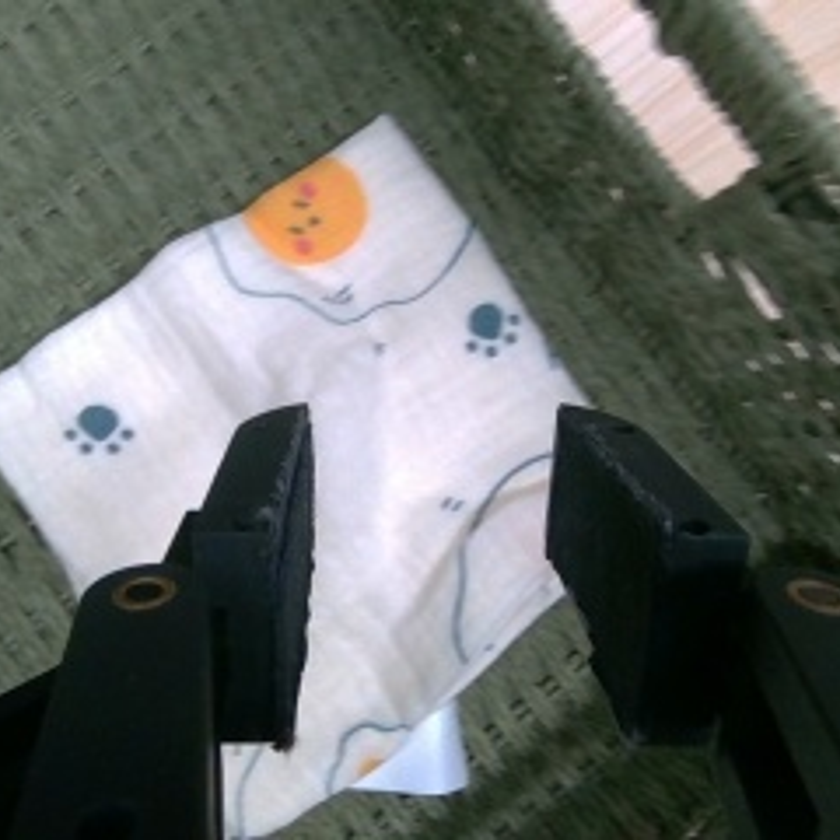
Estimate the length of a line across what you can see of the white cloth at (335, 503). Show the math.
True size ~ 14.4 cm
Edge pixels: (173, 247), (454, 690)
Size in the image = sqrt((454 - 173)**2 + (690 - 247)**2) = 525 px
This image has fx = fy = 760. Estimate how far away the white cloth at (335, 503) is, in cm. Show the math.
Distance = focal length * true size / size in the image = 760 * 14.4 / 525 = 20.8 cm
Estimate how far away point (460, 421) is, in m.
0.217
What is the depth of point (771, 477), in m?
0.217
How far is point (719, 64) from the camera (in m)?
0.128
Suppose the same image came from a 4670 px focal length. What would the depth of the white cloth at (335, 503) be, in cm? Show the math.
Distance = focal length * true size / size in the image = 4670 * 14.4 / 525 = 128.1 cm
